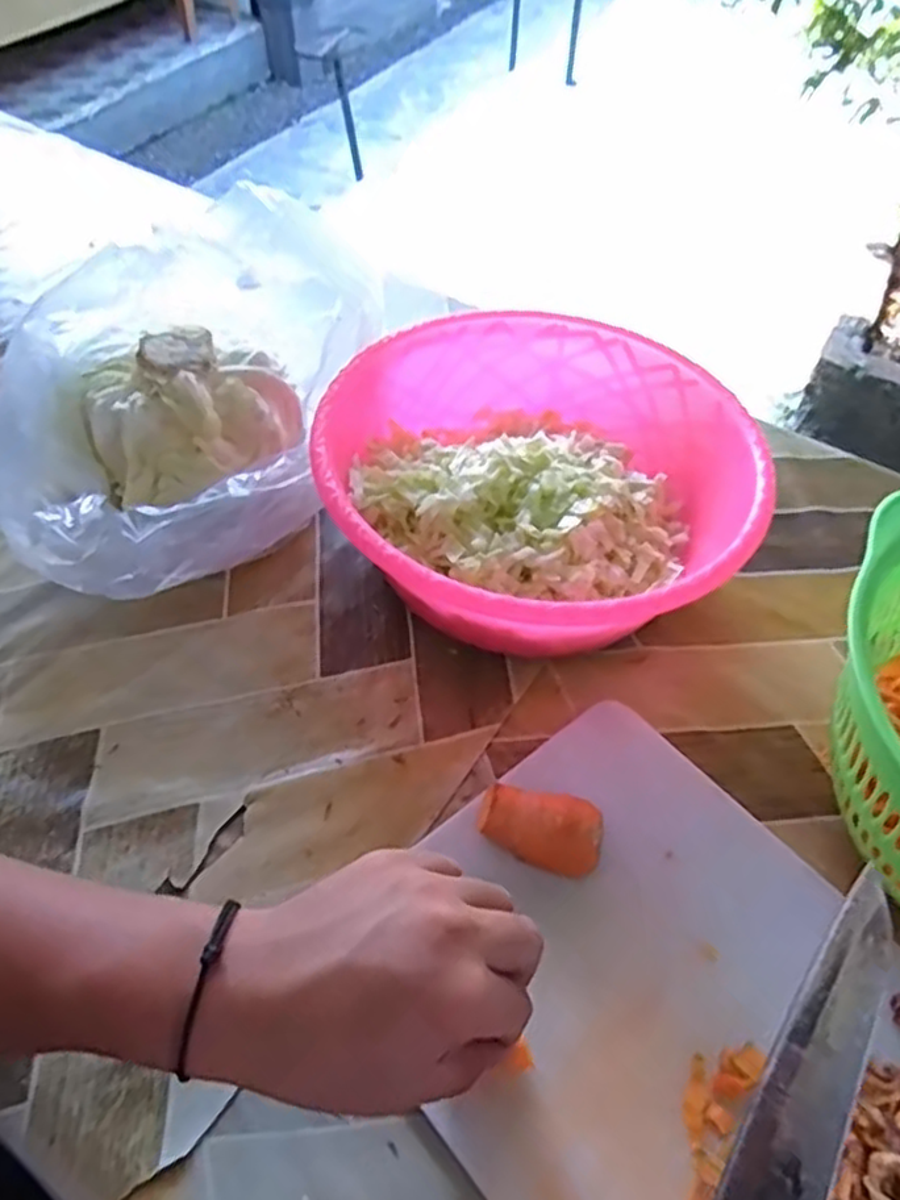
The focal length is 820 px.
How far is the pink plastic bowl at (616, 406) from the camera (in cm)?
48.0
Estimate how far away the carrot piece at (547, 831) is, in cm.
37.9
